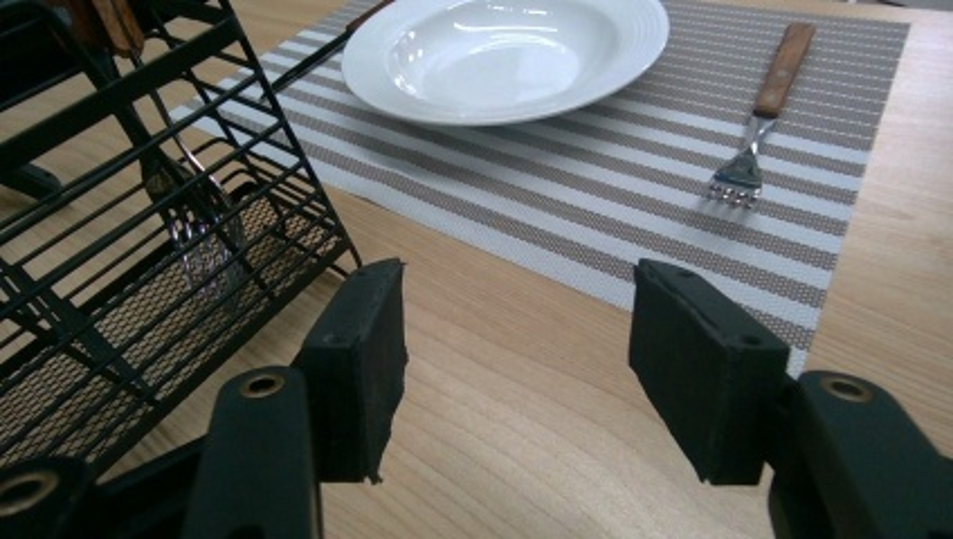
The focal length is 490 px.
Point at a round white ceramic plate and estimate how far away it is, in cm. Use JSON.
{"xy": [455, 61], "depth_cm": 35.9}
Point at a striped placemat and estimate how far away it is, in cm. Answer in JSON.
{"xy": [567, 192], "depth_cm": 26.4}
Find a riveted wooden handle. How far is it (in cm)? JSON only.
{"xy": [792, 50], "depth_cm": 30.0}
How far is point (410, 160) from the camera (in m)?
0.301
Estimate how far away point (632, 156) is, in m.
0.276
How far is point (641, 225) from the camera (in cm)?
24.2
